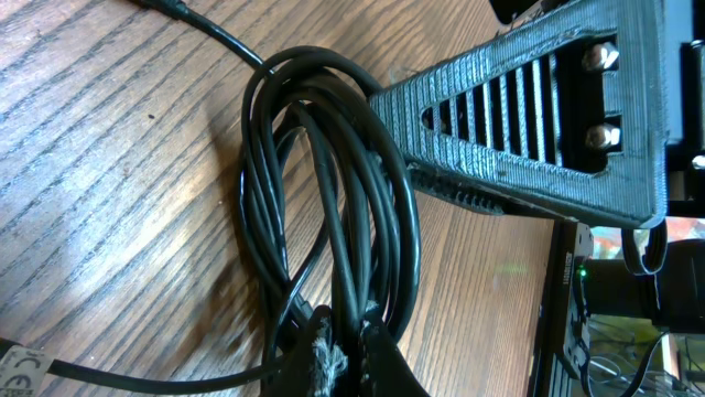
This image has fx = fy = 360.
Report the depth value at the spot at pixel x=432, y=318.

25 cm

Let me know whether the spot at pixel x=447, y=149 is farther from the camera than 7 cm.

yes

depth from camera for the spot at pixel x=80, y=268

12 cm

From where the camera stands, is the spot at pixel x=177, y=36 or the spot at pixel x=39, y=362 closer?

the spot at pixel x=39, y=362

